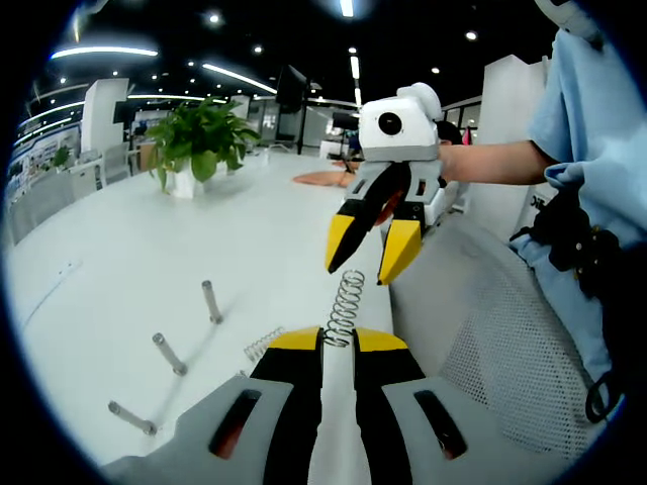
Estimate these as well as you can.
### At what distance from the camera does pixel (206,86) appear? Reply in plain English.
Pixel (206,86) sits 160.0 in from the camera.

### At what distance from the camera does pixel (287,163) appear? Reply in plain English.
Pixel (287,163) sits 48.4 in from the camera.

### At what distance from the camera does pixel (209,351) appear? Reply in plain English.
Pixel (209,351) sits 7.0 in from the camera.

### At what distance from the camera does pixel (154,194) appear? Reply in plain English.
Pixel (154,194) sits 20.9 in from the camera.

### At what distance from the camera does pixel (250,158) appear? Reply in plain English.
Pixel (250,158) sits 49.8 in from the camera.

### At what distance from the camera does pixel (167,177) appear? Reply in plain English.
Pixel (167,177) sits 19.6 in from the camera.

